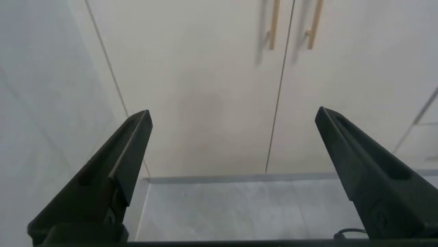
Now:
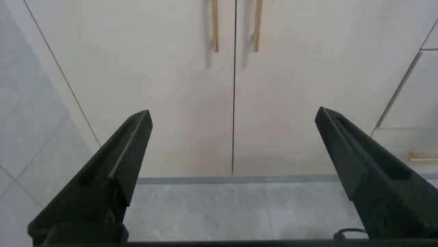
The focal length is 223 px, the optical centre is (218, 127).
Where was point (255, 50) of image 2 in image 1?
[309, 47]
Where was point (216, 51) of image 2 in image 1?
[271, 48]
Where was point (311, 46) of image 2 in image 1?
[362, 44]
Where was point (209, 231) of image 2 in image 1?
[243, 229]
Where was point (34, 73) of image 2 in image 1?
[86, 70]
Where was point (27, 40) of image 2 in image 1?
[81, 37]
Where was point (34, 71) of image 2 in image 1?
[86, 68]
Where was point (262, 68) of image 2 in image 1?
[311, 66]
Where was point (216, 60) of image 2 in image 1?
[266, 57]
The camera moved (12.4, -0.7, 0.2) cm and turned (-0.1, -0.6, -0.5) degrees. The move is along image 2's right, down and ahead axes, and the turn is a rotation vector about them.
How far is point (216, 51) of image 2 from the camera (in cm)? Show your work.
In image 1: (271, 48)
Lens distortion: small
Without the rotation = (271, 48) rotated by (0.1, 0.6, 0.5) degrees = (274, 48)
Disparity in x = 274 - 216 = 58 px
Pixels from centre = 274 - 218 = 56 px
Depth = (focal length × move right - pixels from centre × move ahead) / disparity = (223 × 12.4 - 56 × 0.2) / 58 = (2765.2 - 11.2) / 58 = 2754 / 58 = 47.5 cm
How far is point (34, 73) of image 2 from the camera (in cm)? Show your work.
In image 1: (86, 70)
Lens distortion: too large to triangulate
Estimated depth ≈ 48.3 cm
